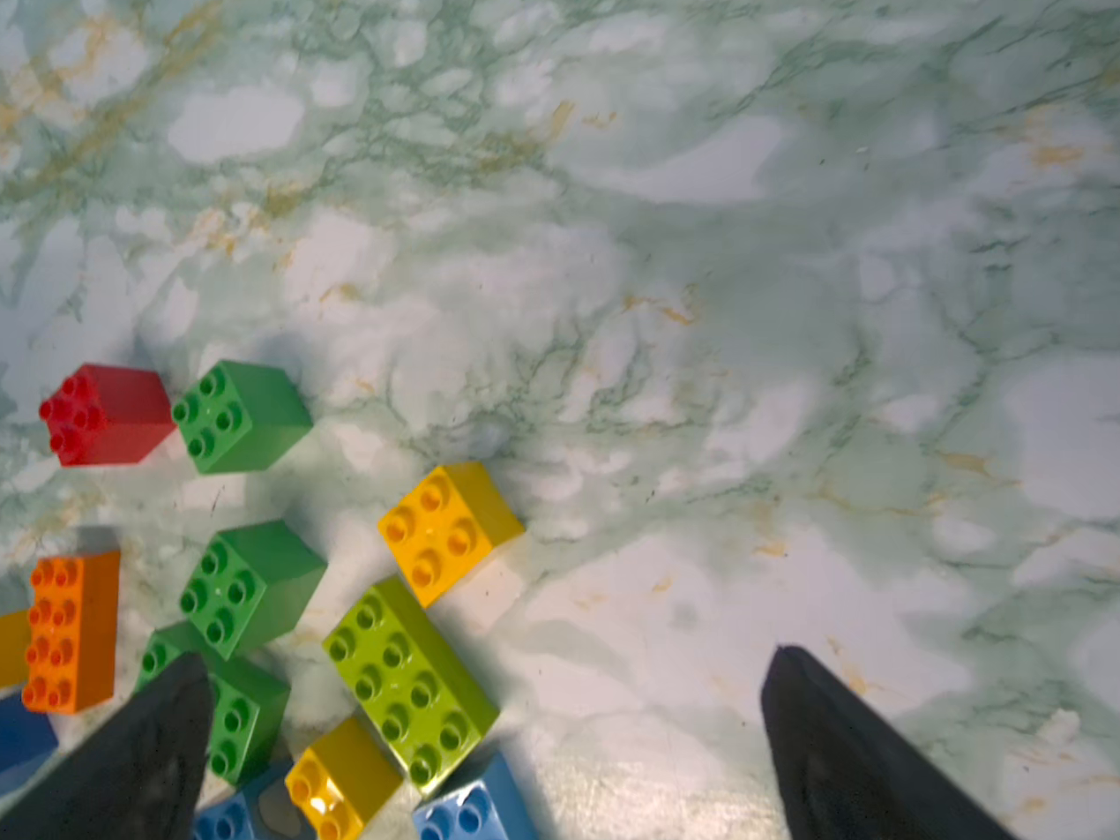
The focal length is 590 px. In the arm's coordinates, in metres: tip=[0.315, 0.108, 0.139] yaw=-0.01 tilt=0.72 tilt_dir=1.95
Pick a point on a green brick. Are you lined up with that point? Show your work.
Green brick: pixel (419, 695)
Going straight down, the gripper lands at: (588, 569)
Error right in the image ≈ -0.059 m
Error up in the image ≈ -0.042 m
Image right, in the arm's axes = (cos(yaw), sin(yaw)) = (cos(-0.01), sin(-0.01)) = (1.000, -0.010)
Image up, in the arm's axes = (-sin(yaw), cos(yaw)) = (0.010, 1.000)
Move = error right × image right + error up × image up = -0.059 × (1.000, -0.010) + (-0.042) × (0.010, 1.000) = (-0.059, -0.041) m
Target = tip + move = (0.315, 0.108) + (-0.059, -0.041) = (0.256, 0.067) m
Distance to move = √((-0.059)² + (-0.041)²) = 0.072 m
Lined up (within 0.02 m)? 0.072 ≥ 0.02, so no
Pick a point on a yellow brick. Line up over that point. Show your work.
Yellow brick: pixel (343, 780)
Going straight down, the gripper lands at: (588, 569)
Error right in the image ≈ -0.086 m
Error up in the image ≈ -0.070 m
Image right, in the arm's axes = (cos(yaw), sin(yaw)) = (cos(-0.01), sin(-0.01)) = (1.000, -0.010)
Image up, in the arm's axes = (-sin(yaw), cos(yaw)) = (0.010, 1.000)
Move = error right × image right + error up × image up = -0.086 × (1.000, -0.010) + (-0.070) × (0.010, 1.000) = (-0.087, -0.069) m
Target = tip + move = (0.315, 0.108) + (-0.087, -0.069) = (0.228, 0.039) m
Distance to move = √((-0.087)² + (-0.069)²) = 0.111 m
Already lined up (within 0.02 m)? 0.111 ≥ 0.02, so no
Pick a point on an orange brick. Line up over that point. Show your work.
Orange brick: pixel (72, 618)
Going straight down, the gripper lands at: (588, 569)
Error right in the image ≈ -0.235 m
Error up in the image ≈ -0.031 m
Image right, in the arm's axes = (cos(yaw), sin(yaw)) = (cos(-0.01), sin(-0.01)) = (1.000, -0.010)
Image up, in the arm's axes = (-sin(yaw), cos(yaw)) = (0.010, 1.000)
Move = error right × image right + error up × image up = -0.235 × (1.000, -0.010) + (-0.031) × (0.010, 1.000) = (-0.235, -0.029) m
Target = tip + move = (0.315, 0.108) + (-0.235, -0.029) = (0.080, 0.079) m
Distance to move = √((-0.235)² + (-0.029)²) = 0.237 m
Already lined up (within 0.02 m)? 0.237 ≥ 0.02, so no
